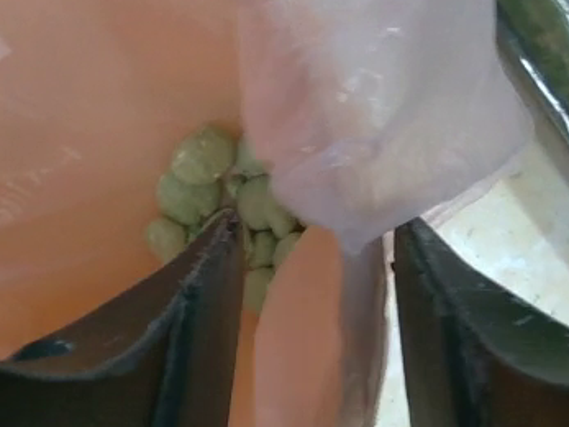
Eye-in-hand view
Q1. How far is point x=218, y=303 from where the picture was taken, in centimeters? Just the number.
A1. 11.3

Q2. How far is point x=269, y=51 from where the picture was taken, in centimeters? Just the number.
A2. 12.5

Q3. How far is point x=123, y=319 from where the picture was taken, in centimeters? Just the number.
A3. 9.0

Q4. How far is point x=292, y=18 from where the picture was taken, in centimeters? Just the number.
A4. 11.8

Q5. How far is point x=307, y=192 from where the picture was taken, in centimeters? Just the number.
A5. 12.5

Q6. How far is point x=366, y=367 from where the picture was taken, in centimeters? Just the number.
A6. 12.9

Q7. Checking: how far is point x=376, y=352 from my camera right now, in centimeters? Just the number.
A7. 13.1

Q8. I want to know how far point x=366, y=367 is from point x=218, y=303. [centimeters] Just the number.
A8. 3.5

